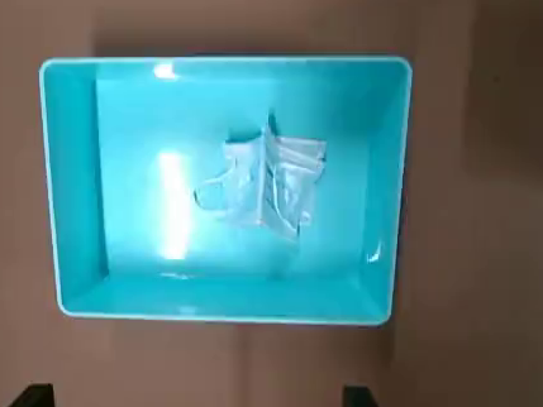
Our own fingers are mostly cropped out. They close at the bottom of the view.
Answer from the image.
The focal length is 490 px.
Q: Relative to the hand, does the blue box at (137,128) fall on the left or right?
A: Left.
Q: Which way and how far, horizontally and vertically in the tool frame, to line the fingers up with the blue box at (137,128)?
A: Left 9.6 centimetres, then up 11.9 centimetres.
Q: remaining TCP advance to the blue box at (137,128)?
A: 39.4 centimetres.
